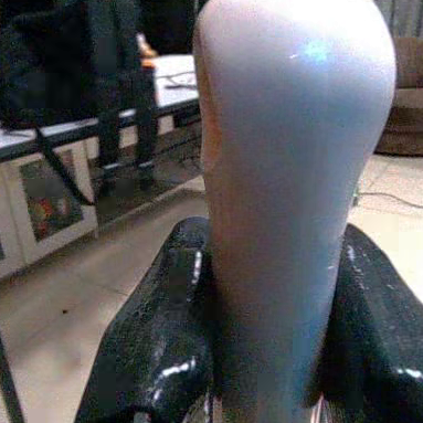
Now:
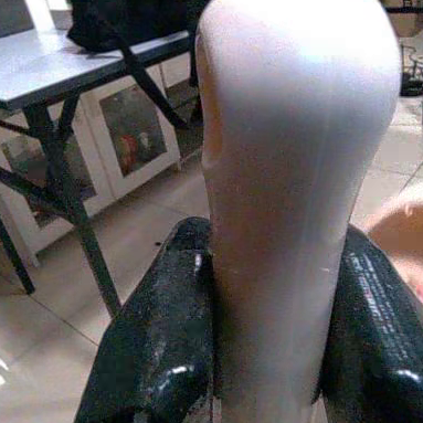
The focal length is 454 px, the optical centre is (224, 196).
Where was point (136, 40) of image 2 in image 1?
[51, 122]
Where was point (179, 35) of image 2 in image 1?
[91, 122]
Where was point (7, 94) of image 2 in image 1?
out of view
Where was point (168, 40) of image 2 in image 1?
[80, 124]
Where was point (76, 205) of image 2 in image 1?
out of view
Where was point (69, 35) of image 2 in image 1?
out of view
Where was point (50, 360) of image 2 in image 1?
out of view
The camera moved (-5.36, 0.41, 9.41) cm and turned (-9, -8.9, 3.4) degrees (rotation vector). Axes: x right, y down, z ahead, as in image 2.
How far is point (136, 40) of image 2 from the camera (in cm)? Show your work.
Match in image 1: (51, 122)
Lens distortion: small
Without the rotation = (51, 122) rotated by (9, 8.9, -3.4) degrees = (117, 60)
Shift in y = 60 - 40 = 20 px
Pixels from centre = 60 - 196 = -136 px
Depth = (focal length * move down - pixels from centre * move ahead) / shift = (454 * 0.41 - (-136) * 9.41) / 20 = (186.14 - (-1279.76)) / 20 = 1465.9 / 20 = 73.3 cm
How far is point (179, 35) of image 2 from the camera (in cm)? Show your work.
Match in image 1: (91, 122)
Lens distortion: small
Without the rotation = (91, 122) rotated by (9, 8.9, -3.4) degrees = (155, 56)
Shift in x = 155 - 179 = -24 px
Pixels from centre = 155 - 224 = -69 px
Depth = (focal length * move right - pixels from centre * move ahead) / shift = (454 * (-5.36) - (-69) * 9.41) / (-24) = (-2433.44 - (-649.29)) / (-24) = -1784.15 / (-24) = 74.3 cm
